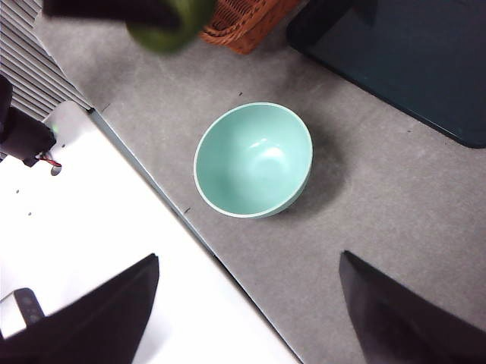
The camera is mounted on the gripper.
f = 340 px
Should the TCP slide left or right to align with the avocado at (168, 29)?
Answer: I'm going with left.
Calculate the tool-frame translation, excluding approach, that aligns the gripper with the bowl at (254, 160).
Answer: Move 1 centimetre right and 4 centimetres down.
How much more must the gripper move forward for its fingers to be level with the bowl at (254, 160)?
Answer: 26 centimetres along the approach axis.
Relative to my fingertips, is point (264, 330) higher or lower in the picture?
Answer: Point (264, 330) is lower in the picture.
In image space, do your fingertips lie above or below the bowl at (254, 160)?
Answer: The fingertips appear below the bowl at (254, 160) in the photo.
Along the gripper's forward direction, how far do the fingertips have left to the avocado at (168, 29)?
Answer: About 12 centimetres, forward only.
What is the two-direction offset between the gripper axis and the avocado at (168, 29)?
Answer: Go 5 centimetres left and 8 centimetres up.
